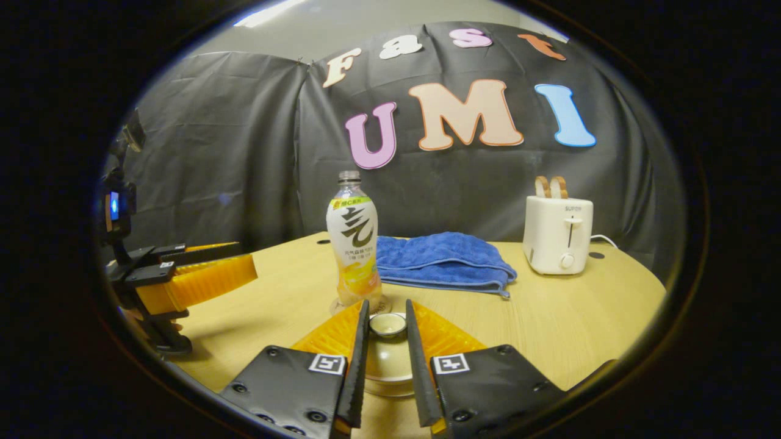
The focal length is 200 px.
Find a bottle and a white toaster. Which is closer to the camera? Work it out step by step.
Bottle: at (351, 215), depth ≈ 20.8 cm
White toaster: at (559, 217), depth ≈ 25.6 cm
Compare the depths: 20.8 < 25.6
Closer to the camera: bottle
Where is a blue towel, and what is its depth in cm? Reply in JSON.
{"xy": [443, 261], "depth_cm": 35.1}
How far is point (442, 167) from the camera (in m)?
0.647
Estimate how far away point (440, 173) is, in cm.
65.6
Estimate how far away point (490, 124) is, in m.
0.521
